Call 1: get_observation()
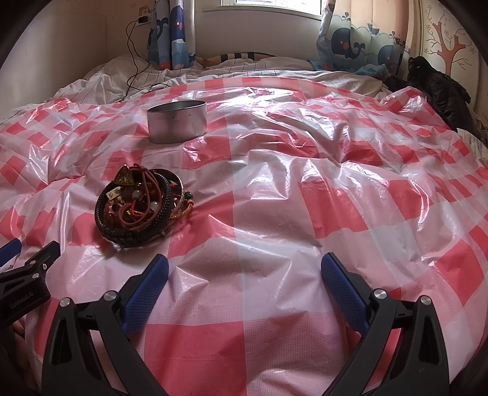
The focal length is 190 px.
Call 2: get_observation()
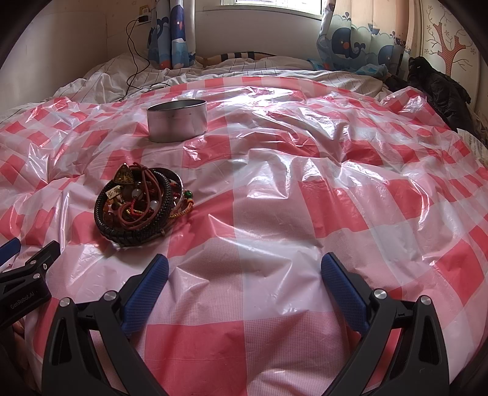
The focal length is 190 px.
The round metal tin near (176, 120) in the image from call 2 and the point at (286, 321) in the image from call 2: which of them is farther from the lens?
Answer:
The round metal tin near (176, 120) in the image from call 2.
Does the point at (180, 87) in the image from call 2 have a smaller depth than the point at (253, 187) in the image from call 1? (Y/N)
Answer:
N.
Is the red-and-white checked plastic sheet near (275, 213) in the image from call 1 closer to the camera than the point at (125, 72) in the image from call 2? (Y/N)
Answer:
Y.
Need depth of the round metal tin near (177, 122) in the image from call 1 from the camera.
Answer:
22.9 cm.
